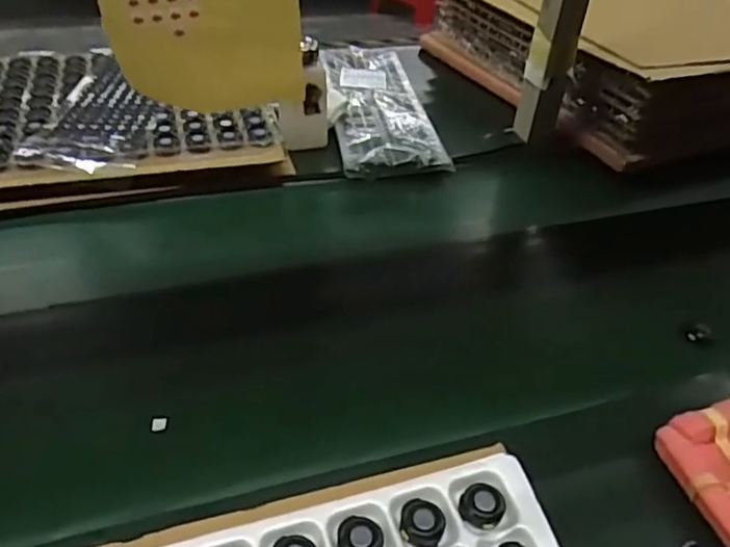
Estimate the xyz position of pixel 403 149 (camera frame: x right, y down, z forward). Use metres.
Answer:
(0.050, -0.160, 0.823)

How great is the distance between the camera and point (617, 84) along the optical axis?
2.643ft

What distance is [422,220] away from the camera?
82.2 cm

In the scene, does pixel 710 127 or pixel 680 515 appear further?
pixel 710 127

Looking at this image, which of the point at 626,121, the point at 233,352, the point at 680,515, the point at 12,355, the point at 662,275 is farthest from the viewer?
the point at 662,275

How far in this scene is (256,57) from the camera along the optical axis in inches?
10.47

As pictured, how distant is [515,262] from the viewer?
2.901 ft

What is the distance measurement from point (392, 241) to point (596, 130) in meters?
0.32

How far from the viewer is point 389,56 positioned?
3.562 feet

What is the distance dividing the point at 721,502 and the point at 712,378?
132 millimetres

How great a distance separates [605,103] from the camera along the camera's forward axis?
32.72 inches

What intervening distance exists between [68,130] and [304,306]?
0.37 m

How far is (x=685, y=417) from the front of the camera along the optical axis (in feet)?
1.64

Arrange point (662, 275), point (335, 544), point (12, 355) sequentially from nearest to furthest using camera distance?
point (335, 544)
point (12, 355)
point (662, 275)

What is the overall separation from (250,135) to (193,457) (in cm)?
39.1

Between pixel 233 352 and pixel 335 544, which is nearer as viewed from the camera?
pixel 335 544

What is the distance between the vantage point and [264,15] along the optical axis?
0.827ft

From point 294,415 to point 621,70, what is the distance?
0.57 meters

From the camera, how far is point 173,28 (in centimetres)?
25.0

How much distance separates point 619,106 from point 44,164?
69.5 centimetres

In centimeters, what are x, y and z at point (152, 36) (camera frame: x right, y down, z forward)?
(-8.3, -9.3, 25.0)

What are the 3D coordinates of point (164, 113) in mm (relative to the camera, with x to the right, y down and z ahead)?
(-258, -206, 825)

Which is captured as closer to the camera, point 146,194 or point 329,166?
point 146,194
